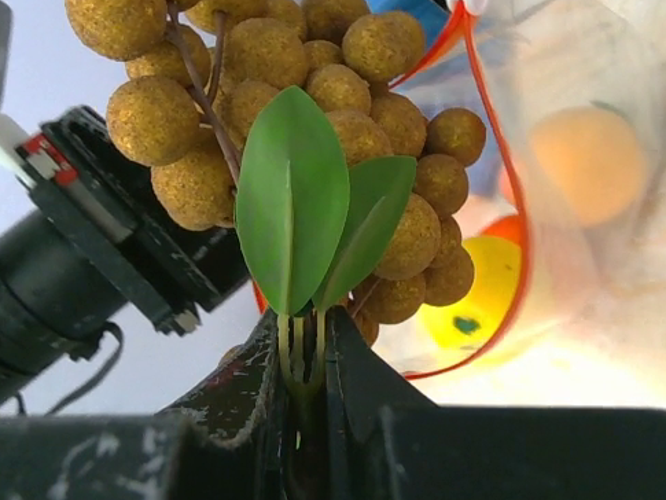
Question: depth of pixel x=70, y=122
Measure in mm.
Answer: 200 mm

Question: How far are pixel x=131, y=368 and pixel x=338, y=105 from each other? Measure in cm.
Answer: 68.9 cm

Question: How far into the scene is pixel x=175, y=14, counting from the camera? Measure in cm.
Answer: 14.5 cm

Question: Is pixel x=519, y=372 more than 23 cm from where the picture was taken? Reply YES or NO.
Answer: YES

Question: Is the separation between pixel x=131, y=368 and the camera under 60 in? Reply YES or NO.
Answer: YES

